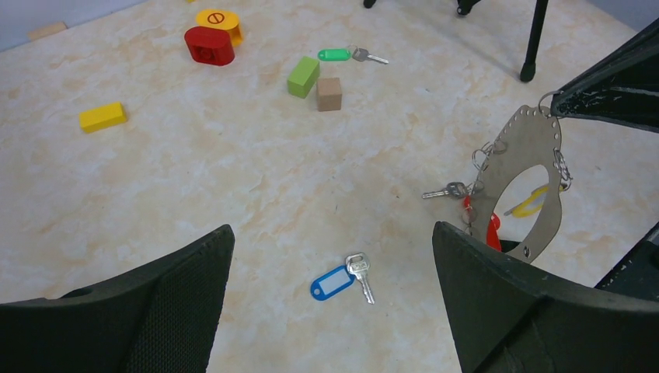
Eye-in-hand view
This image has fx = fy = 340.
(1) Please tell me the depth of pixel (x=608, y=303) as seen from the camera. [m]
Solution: 0.061 m.
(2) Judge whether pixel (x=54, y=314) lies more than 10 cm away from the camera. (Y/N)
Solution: N.
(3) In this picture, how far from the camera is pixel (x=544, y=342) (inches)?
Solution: 2.8 in.
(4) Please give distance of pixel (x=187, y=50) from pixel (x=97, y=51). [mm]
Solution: 130 mm.
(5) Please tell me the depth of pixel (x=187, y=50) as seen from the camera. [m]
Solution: 0.490 m.
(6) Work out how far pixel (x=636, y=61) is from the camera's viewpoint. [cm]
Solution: 18.1 cm.
